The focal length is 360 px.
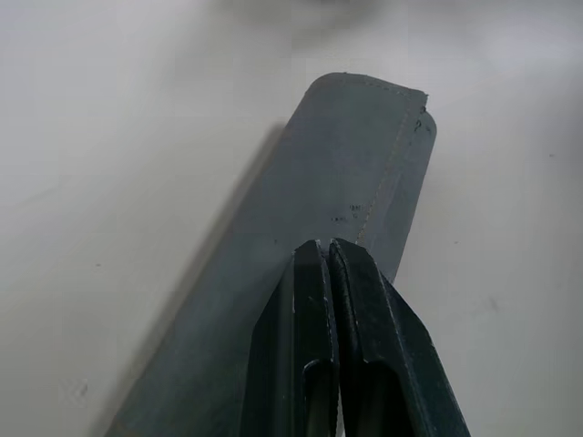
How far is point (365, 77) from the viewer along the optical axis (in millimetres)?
142

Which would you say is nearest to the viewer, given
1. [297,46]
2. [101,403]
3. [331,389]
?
[331,389]

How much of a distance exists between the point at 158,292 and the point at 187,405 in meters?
0.061

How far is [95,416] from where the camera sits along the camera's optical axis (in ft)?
0.369

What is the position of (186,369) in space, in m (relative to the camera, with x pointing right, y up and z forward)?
(-0.026, -0.037, 0.089)

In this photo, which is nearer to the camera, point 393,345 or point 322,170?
point 393,345

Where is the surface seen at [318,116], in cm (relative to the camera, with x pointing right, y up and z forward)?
(1.0, 3.8, 13.2)

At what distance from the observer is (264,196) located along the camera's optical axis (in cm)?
11.6

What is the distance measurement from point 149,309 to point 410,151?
11.1 centimetres

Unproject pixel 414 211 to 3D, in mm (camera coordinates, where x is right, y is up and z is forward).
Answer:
(45, 3, 132)

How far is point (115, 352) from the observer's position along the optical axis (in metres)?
0.124

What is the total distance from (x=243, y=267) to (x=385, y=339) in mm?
52

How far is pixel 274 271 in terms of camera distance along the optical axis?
100 mm

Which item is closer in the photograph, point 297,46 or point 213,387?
point 213,387

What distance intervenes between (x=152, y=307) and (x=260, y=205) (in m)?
0.060

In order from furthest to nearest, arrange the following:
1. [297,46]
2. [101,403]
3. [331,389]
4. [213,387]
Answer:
[297,46] > [101,403] > [213,387] > [331,389]

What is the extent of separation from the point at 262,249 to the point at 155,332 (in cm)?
5.7

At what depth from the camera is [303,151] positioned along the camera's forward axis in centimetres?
12.4

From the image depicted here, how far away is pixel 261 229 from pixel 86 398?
80 millimetres

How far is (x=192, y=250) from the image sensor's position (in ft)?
0.481

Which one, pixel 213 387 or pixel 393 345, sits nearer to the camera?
pixel 393 345

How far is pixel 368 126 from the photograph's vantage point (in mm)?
129

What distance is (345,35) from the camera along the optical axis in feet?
0.719
